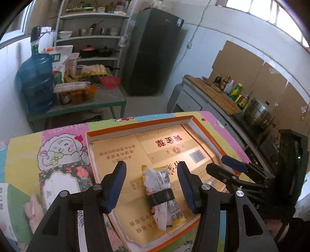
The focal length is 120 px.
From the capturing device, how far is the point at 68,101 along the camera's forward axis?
67.3 centimetres

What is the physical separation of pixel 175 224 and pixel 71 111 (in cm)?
86.2

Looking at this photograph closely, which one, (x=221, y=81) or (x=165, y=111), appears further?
(x=165, y=111)

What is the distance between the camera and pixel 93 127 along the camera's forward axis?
0.259 m

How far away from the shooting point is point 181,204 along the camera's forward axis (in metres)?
0.188

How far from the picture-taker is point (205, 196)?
68 millimetres

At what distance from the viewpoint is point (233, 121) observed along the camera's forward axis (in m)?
0.727

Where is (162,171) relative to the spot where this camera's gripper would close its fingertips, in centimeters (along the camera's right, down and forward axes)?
(1.7, 3.1, 6.6)

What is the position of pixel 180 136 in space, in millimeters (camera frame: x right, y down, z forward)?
(74, 11, 315)

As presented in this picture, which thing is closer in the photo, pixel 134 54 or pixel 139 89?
pixel 134 54

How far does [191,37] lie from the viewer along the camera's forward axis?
53.18 inches

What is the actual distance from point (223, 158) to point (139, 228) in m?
0.200

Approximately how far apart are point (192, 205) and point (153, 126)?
0.235 meters

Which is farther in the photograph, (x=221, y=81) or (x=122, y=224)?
(x=221, y=81)

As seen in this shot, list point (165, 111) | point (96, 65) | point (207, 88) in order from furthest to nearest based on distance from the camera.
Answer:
point (165, 111), point (96, 65), point (207, 88)

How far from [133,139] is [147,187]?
0.399 ft

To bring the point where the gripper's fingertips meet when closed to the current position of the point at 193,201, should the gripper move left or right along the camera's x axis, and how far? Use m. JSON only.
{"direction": "right", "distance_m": 0.027}

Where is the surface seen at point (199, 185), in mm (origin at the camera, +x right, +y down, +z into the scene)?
(36, 40, 80)

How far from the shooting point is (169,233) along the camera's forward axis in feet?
0.475

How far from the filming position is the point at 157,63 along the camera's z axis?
1675mm

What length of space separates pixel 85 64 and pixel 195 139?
1874mm

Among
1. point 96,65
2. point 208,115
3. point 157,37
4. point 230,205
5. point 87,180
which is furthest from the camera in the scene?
point 157,37

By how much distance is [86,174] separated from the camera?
13.7 centimetres

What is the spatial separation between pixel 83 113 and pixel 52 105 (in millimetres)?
697

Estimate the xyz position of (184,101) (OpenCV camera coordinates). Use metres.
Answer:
(0.319, -0.317, 1.173)

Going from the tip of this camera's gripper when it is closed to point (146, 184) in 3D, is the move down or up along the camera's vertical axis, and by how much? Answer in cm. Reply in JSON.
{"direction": "down", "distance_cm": 4.4}

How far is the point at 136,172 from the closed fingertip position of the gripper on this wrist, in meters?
0.094
